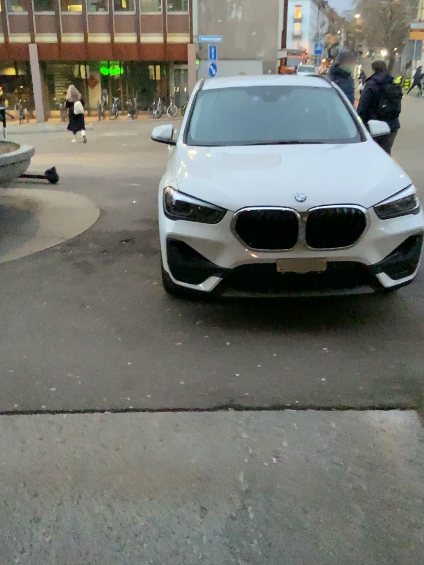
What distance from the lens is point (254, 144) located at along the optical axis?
14.1ft

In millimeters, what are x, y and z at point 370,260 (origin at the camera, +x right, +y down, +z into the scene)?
(977, -137, 3369)

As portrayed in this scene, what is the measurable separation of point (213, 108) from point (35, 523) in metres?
3.67

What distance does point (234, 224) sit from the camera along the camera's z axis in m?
3.47

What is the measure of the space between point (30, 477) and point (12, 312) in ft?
6.02

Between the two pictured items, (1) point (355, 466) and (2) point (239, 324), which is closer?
(1) point (355, 466)

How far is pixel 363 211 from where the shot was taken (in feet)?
11.1

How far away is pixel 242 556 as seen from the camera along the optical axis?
5.89ft

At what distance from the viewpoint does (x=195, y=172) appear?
3.69 meters

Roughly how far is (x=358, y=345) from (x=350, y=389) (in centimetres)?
54

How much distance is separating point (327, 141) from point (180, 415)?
2670 millimetres

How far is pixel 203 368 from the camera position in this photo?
9.93ft

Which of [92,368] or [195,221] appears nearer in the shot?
[92,368]

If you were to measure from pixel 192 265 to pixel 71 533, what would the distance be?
6.40 feet

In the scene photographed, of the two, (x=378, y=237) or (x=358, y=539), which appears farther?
(x=378, y=237)

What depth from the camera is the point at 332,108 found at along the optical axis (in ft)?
15.5

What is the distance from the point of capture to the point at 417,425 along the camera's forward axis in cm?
247

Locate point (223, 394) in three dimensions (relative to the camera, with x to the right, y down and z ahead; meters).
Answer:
(0.06, 0.56, 2.77)

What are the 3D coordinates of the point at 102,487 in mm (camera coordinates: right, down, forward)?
(-417, 781, 2117)

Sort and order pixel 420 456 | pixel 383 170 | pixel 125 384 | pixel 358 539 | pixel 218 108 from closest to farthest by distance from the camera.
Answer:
pixel 358 539 < pixel 420 456 < pixel 125 384 < pixel 383 170 < pixel 218 108

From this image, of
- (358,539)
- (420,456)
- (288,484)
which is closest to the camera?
(358,539)

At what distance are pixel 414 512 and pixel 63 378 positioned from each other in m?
1.80

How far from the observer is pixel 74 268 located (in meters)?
4.68
